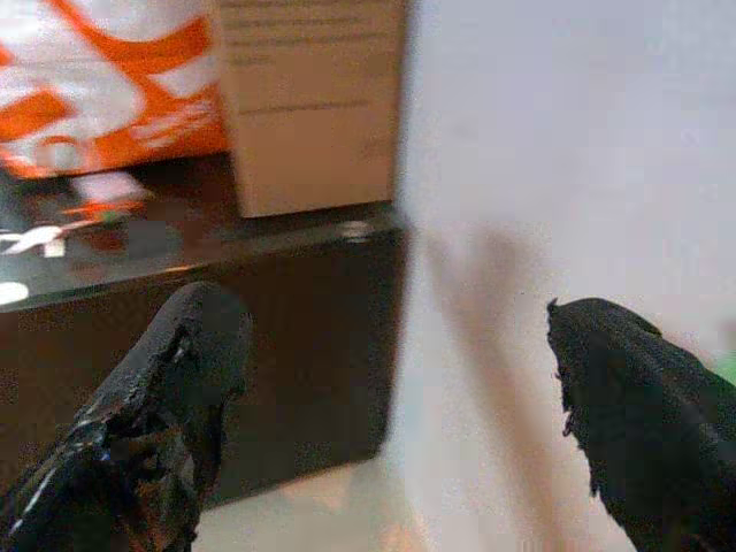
### I need to know which is nearer the camera, the surface at x=125, y=288 or the surface at x=298, y=485.
the surface at x=125, y=288

### What distance separates the surface at x=81, y=85 from the camera, in mm?
486 millimetres

### What's the depth to the surface at x=426, y=259, in mm?
510 millimetres

### how far is the surface at x=298, y=485 from the surface at x=81, y=85 in real life
Give it in mm.
699 millimetres

### Report the depth value at the surface at x=48, y=38. Give it in mm.
455 millimetres

